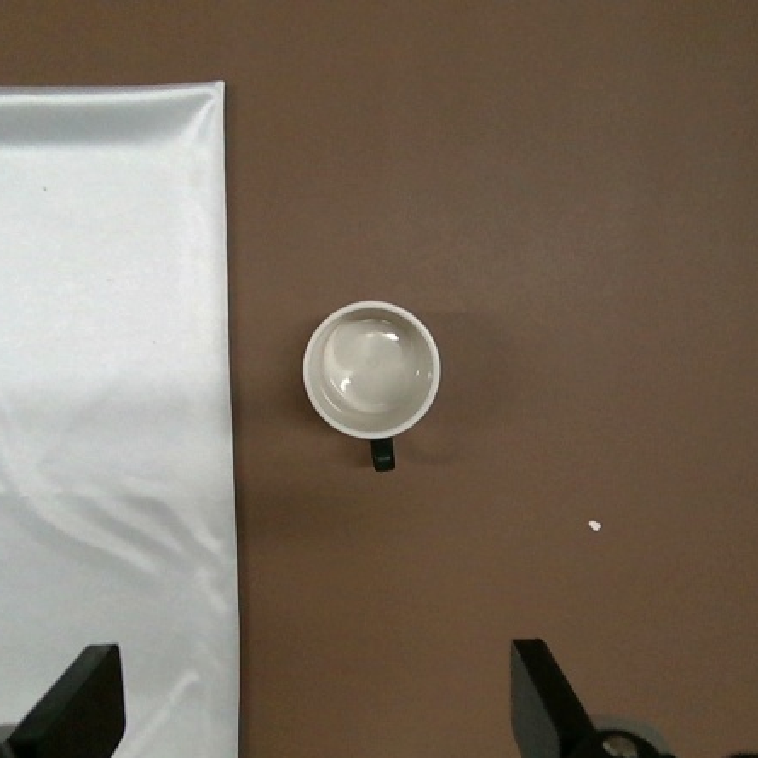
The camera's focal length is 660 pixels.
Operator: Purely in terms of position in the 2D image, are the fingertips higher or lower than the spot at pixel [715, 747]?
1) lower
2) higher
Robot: 2
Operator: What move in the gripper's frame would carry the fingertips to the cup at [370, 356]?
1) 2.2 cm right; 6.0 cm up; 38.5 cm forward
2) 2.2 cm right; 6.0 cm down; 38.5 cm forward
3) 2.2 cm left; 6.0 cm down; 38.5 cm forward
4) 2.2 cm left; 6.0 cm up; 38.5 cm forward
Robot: 1
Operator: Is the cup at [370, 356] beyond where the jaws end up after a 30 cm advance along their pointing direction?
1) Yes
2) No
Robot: 1
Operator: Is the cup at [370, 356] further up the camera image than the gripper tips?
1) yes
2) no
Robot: 1
